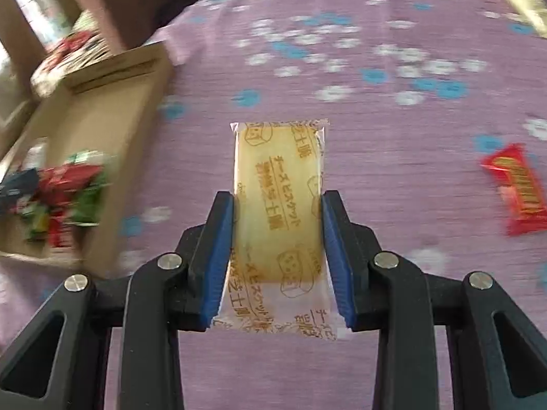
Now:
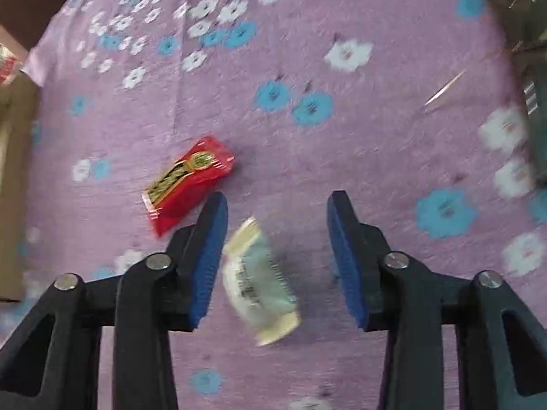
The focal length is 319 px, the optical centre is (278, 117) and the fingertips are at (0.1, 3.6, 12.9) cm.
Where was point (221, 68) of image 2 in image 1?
[439, 111]
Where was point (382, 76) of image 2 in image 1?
out of view
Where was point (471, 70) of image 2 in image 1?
out of view
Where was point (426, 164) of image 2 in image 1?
out of view
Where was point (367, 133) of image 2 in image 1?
out of view
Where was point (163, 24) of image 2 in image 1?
[363, 55]
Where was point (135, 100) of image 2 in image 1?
[338, 114]
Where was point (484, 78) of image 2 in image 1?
out of view
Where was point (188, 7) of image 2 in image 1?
[392, 49]
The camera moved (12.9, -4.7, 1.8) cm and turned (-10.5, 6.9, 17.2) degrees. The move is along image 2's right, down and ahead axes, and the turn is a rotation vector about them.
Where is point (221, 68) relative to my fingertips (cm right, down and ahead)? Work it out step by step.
Same point in image 1: (439, 111)
Lens distortion: too large to triangulate
Estimated depth ~ 22.2 cm
Right of the camera = (x - centre x) * depth / focal length = (221 - 278) * 22.2 / 319 = -4.0 cm
Down from the camera = (y - centre y) * depth / focal length = (68 - 117) * 22.2 / 319 = -3.4 cm
Offset = (right, down, depth) - fingertips = (-4.0, -3.4, 22.2) - (0.1, 3.6, 12.9) = (-4.1, -7.0, 9.3) cm
Is that point where the fingertips would close? no
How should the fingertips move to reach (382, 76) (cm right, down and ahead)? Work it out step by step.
Same point in image 1: out of view, so can't triangulate
Estimated depth ~ 16.9 cm
Right of the camera ~ 5.7 cm
Down from the camera ~ -2.3 cm
Offset = (right, down, depth) - fingertips = (5.7, -2.3, 16.9) - (0.1, 3.6, 12.9) = (5.6, -5.9, 4.0) cm
Is that point where the fingertips would close? no
